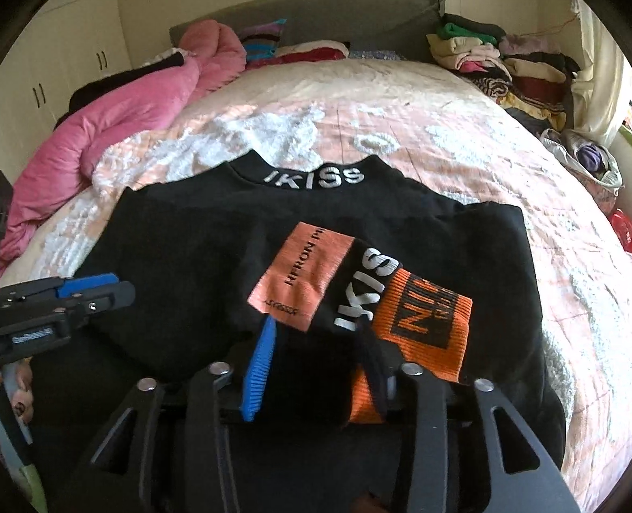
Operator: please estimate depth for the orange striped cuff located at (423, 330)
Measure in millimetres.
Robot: 113mm
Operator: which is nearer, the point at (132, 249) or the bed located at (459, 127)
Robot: the point at (132, 249)
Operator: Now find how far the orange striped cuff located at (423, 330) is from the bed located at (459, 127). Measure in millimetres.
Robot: 412mm
